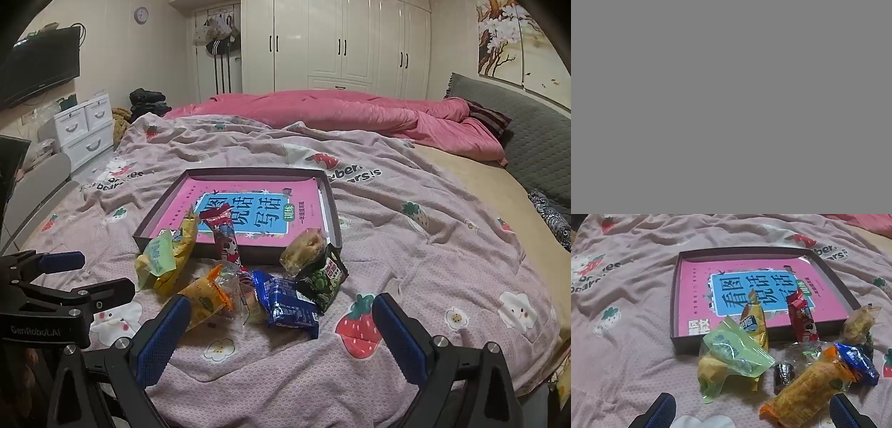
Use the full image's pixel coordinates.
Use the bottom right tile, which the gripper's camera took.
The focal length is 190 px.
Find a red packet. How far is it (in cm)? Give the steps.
Pixel: (803, 318)
Edges: (792, 293), (809, 341)
Apparent span = √((809 - 792)² + (341 - 293)²) = 51 px
Real span ≈ 6.1 cm
Depth = focal length · real span / apparent span = 190 · 6.1 / 51 = 22.7 cm
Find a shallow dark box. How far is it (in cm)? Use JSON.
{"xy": [746, 252], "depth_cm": 38.0}
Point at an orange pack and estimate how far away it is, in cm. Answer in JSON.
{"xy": [807, 392], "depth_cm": 17.7}
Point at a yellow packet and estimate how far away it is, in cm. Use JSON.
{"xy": [755, 324], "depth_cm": 21.4}
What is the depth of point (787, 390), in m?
0.187
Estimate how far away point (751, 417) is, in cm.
19.7
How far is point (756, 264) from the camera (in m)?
0.378
